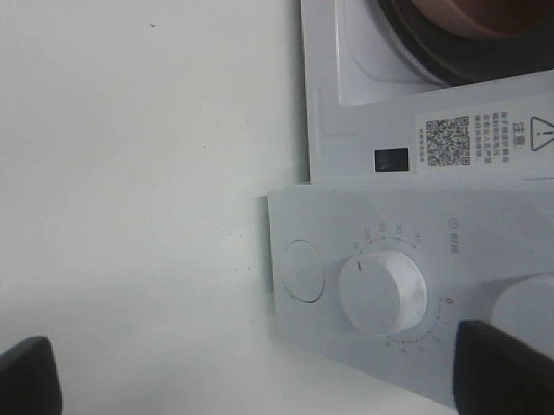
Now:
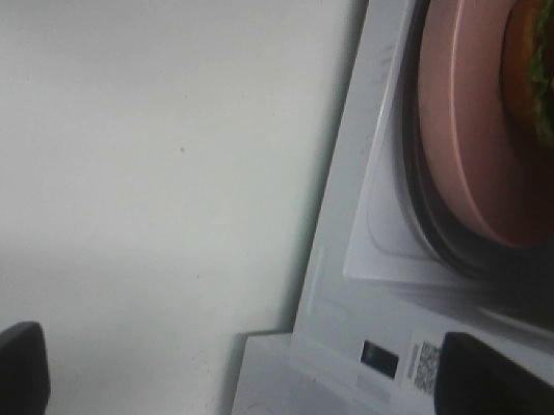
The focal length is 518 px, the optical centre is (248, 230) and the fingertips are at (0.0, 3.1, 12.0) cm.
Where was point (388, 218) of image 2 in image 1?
[371, 46]
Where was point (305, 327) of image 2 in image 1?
[319, 170]
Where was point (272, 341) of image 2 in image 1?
[292, 188]
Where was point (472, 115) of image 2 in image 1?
out of view
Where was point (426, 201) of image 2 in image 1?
[407, 24]
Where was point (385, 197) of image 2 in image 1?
[363, 26]
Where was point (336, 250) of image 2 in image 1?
[329, 84]
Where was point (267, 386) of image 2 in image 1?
[297, 223]
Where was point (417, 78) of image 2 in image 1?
out of view
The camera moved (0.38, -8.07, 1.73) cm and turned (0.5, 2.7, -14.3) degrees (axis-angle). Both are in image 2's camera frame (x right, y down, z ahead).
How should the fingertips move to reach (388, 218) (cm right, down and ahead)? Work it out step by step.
Match in image 1: (371, 46)
Lens distortion: small
Corrected for the turn = (371, 46) rotated by (-0.5, -2.7, 14.3) degrees = (386, 86)
Disparity in y = 86 - 218 = -132 px
Pixels from centre = 86 - 230 = -144 px
Depth = (focal length × move down - pixels from centre × move ahead) / disparity = (518 × (-8.07) - (-144) × 1.73) / (-132) = (-4180.26 - (-249.12)) / (-132) = -3931.14 / (-132) = 29.8 cm
Right of the camera = (x - centre x) × depth / focal length = (388 - 248) × 29.8 / 518 = 8.1 cm
Down from the camera = (y - centre y) × depth / focal length = (218 - 230) × 29.8 / 518 = -0.7 cm
Offset = (right, down, depth) - fingertips = (8.1, -0.7, 29.8) - (0.0, 3.1, 12.0) = (8.1, -3.8, 17.8) cm
Would the fingertips close on that exact spot? no
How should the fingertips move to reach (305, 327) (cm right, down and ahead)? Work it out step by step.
Match in image 1: (319, 170)
Lens distortion: small
Corrected for the turn = (319, 170) rotated by (-0.5, -2.7, 14.3) degrees = (306, 191)
Disparity in y = 191 - 327 = -136 px
Pixels from centre = 191 - 230 = -39 px
Depth = (focal length × move down - pixels from centre × move ahead) / disparity = (518 × (-8.07) - (-39) × 1.73) / (-136) = (-4180.26 - (-67.47)) / (-136) = -4112.79 / (-136) = 30.2 cm
Right of the camera = (x - centre x) × depth / focal length = (305 - 248) × 30.2 / 518 = 3.3 cm
Down from the camera = (y - centre y) × depth / focal length = (327 - 230) × 30.2 / 518 = 5.7 cm
Offset = (right, down, depth) - fingertips = (3.3, 5.7, 30.2) - (0.0, 3.1, 12.0) = (3.3, 2.6, 18.2) cm
Would the fingertips close on that exact spot? no
